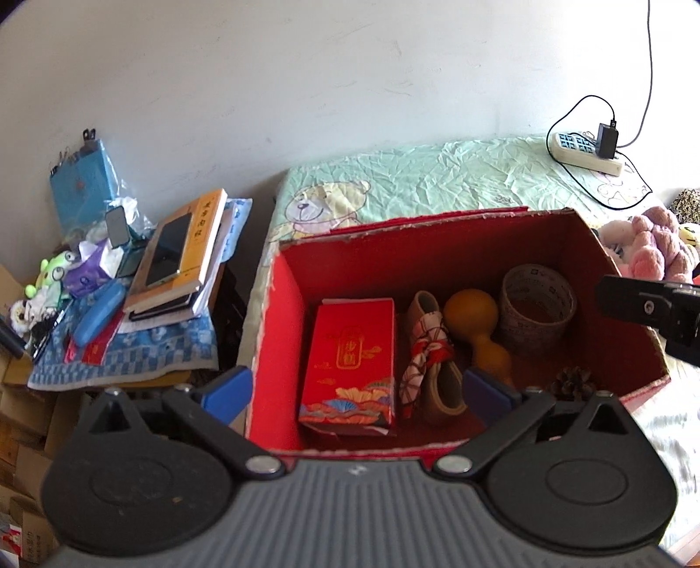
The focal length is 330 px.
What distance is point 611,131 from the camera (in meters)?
0.433

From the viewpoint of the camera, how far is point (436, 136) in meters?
0.636

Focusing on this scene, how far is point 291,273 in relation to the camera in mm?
313

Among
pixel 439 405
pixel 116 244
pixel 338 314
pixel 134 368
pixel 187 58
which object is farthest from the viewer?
pixel 116 244

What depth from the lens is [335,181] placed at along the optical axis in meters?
0.595

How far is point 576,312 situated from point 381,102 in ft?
1.742

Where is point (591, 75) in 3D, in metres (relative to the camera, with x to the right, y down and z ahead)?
(0.539, -0.503, 0.484)

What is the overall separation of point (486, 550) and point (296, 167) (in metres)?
0.716

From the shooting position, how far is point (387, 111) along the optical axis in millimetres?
592

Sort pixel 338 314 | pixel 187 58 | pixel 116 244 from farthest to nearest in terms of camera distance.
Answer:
pixel 116 244 → pixel 187 58 → pixel 338 314

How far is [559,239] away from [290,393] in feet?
0.984

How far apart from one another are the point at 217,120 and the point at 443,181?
1.572 ft

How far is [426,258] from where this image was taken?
306 millimetres

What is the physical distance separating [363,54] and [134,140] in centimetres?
53.9

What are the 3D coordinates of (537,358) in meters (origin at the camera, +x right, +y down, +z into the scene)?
(0.185, 0.071, 0.300)

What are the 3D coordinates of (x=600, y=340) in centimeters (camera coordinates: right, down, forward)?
(21.9, 4.6, 23.6)

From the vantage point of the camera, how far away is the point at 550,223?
0.891ft

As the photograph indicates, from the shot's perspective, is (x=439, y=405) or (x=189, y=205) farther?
(x=189, y=205)

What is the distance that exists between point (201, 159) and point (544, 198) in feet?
2.307

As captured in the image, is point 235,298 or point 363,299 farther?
point 235,298

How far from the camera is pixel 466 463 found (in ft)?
0.195

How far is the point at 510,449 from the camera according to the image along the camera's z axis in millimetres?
66

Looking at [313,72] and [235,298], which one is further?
[235,298]
